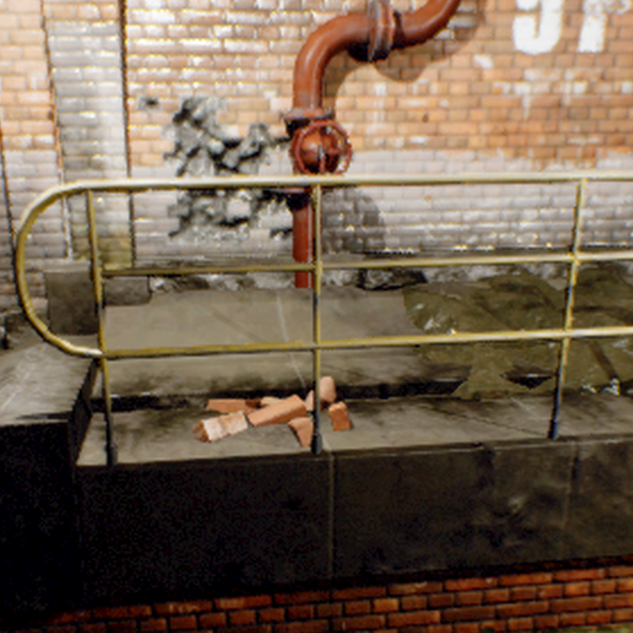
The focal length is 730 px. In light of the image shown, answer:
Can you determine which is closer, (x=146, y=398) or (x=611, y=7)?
(x=146, y=398)

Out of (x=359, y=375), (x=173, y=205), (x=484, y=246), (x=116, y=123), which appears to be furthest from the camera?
(x=484, y=246)

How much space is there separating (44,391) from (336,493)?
1.59m

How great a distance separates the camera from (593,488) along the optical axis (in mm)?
3837

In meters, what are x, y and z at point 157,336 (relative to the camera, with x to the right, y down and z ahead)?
(-1.11, 0.16, 4.95)

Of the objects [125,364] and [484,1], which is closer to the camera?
[125,364]

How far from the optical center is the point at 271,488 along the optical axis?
11.5 ft

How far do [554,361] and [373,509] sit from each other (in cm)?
176

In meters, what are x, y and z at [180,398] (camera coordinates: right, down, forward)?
(-0.81, 0.50, 4.20)

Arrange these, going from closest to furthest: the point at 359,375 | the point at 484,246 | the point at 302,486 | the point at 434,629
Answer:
the point at 302,486 → the point at 434,629 → the point at 359,375 → the point at 484,246

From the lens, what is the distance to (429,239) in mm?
5822

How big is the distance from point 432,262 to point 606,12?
131 inches

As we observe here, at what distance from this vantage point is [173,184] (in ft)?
10.5

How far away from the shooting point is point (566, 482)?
380 centimetres

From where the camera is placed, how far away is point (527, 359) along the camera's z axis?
4.84m

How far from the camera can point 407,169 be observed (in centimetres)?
568

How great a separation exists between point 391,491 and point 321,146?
7.76 feet

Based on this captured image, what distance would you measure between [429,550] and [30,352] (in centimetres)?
266

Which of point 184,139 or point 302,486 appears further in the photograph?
point 184,139

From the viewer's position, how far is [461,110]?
5669 mm

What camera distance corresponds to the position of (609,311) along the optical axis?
512 centimetres

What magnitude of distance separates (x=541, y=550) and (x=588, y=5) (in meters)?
4.00

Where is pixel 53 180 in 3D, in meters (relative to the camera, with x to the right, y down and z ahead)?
(-1.86, -0.93, 5.11)
